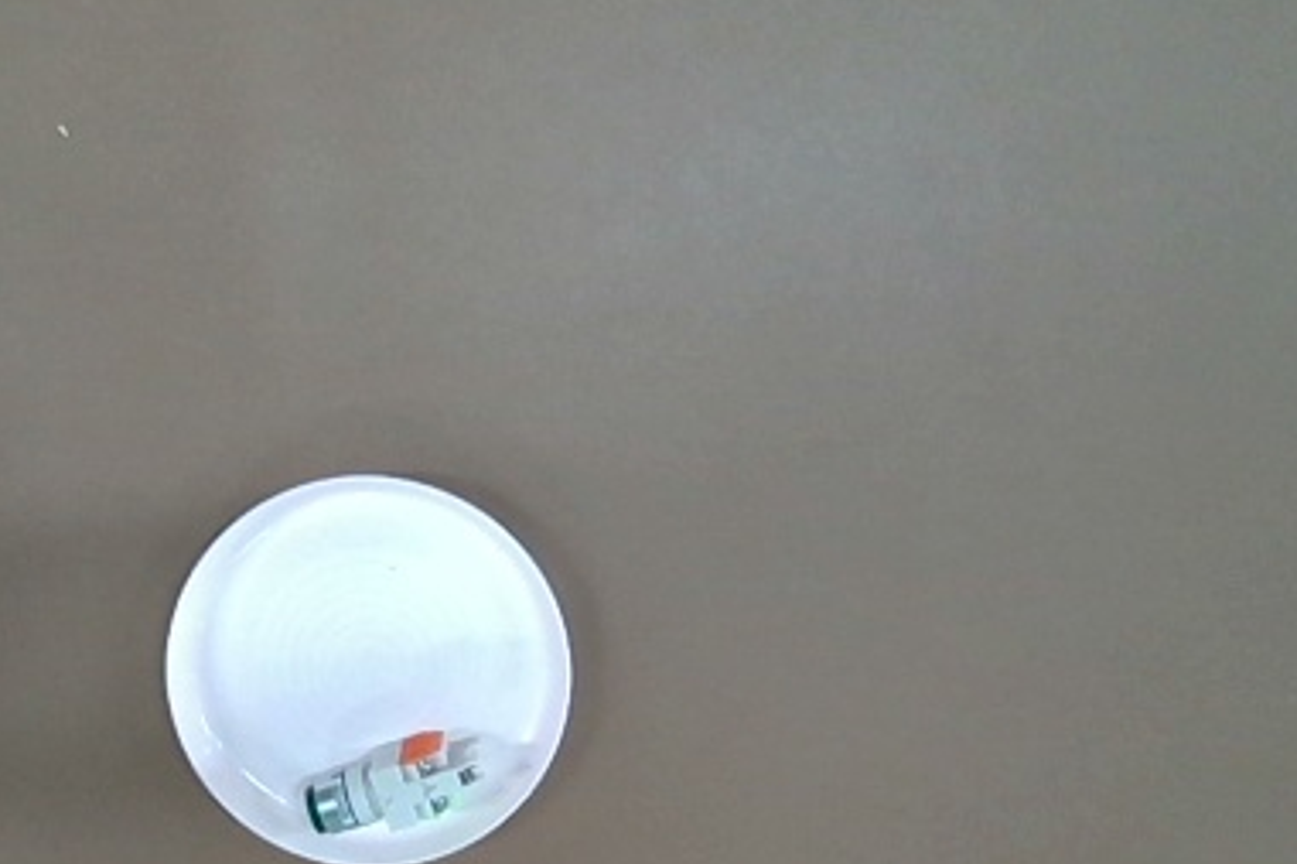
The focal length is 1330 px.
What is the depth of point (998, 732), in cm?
61.6
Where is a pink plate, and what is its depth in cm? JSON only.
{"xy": [360, 619], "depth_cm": 61.2}
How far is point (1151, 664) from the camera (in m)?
0.608
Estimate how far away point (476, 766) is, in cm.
60.0
